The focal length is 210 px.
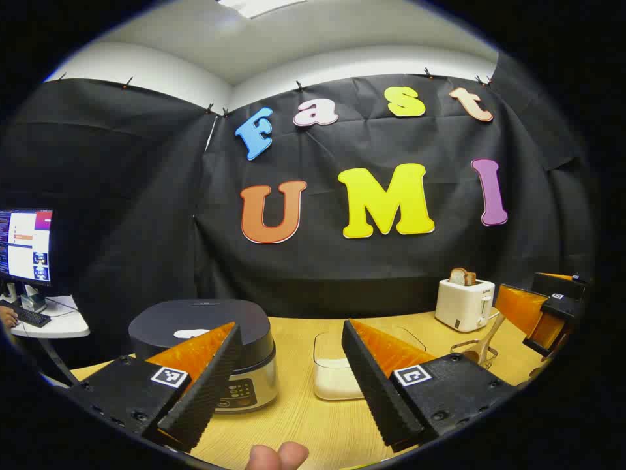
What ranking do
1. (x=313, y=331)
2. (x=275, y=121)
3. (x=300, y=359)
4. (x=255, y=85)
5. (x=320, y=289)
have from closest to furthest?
1. (x=300, y=359)
2. (x=313, y=331)
3. (x=320, y=289)
4. (x=275, y=121)
5. (x=255, y=85)

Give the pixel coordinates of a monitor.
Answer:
(21, 245)

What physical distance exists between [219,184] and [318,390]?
39.52 inches

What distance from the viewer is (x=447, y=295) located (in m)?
0.515

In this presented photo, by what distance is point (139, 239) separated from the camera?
0.668 m

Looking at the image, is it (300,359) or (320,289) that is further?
(320,289)

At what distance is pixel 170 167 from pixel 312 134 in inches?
28.08

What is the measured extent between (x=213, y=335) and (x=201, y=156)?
115.4 centimetres

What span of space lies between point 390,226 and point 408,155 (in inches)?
12.18

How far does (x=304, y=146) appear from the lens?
2.691ft

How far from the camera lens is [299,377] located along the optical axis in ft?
1.084

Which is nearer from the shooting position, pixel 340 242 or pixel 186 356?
pixel 186 356

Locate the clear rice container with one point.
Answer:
[337,375]

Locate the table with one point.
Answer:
(304, 418)

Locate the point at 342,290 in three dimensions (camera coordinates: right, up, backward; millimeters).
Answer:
(107, -220, -703)

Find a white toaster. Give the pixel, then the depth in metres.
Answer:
[464,303], 0.424 metres

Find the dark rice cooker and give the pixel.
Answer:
(242, 320)

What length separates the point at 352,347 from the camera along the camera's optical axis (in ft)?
0.390

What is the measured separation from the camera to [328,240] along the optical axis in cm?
73.9

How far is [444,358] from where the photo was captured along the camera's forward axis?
0.234ft

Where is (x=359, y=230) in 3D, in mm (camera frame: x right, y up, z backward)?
(162, 19, -705)

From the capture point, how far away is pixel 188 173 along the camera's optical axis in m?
0.891
